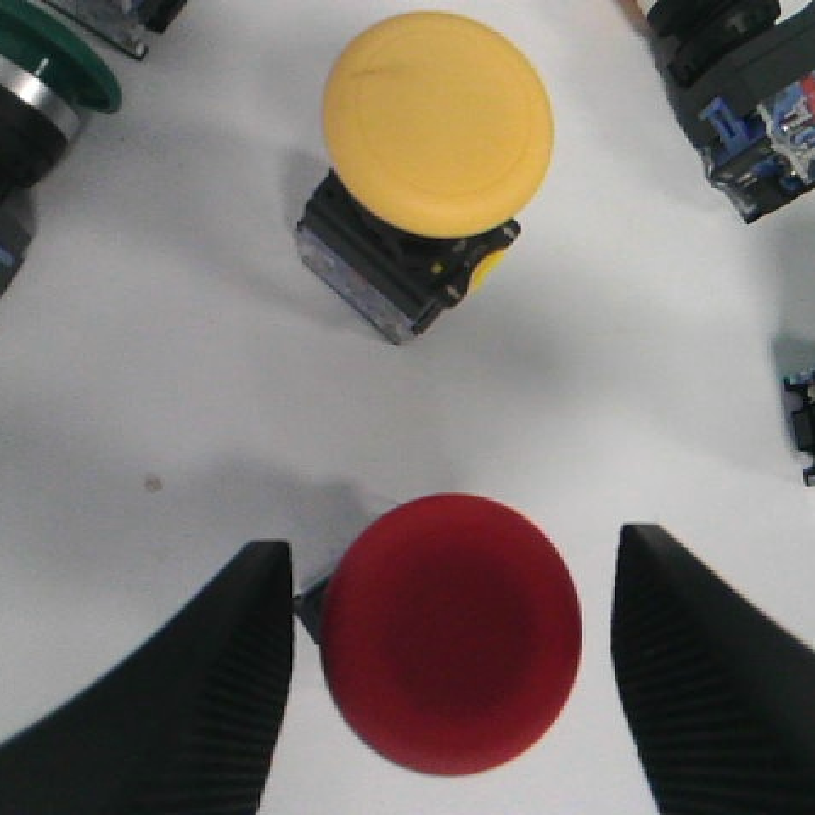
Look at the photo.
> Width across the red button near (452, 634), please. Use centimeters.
Around 3.9 cm, I'd say.
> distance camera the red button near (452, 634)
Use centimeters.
Its depth is about 12.2 cm.
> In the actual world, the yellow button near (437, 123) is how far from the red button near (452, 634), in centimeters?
I'd say 8.1 cm.
